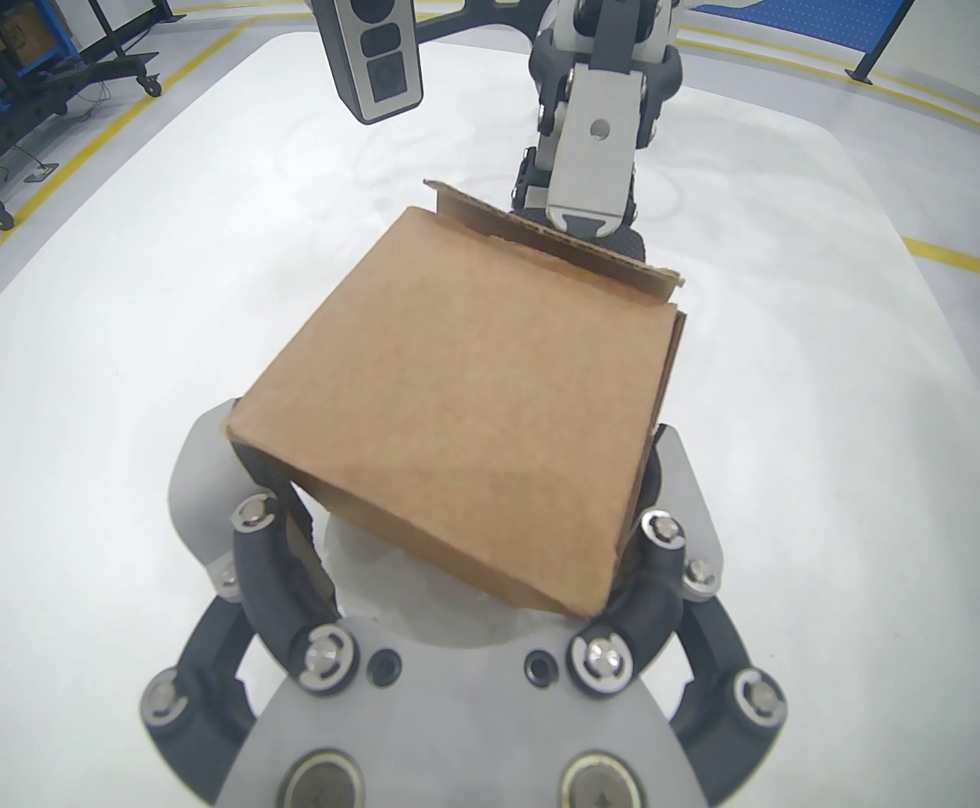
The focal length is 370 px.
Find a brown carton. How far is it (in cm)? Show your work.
Pixel: (468, 402)
Endpoints: (302, 328), (645, 458)
Apparent span = √((645 − 302)² + (458 − 328)²) = 367 px
Actual span ≈ 9.0 cm
Depth = focal length × actual span / apparent span = 370 × 9.0 / 367 = 9.1 cm
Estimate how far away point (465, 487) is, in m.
0.075
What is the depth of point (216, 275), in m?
0.198
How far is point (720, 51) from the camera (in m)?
1.870
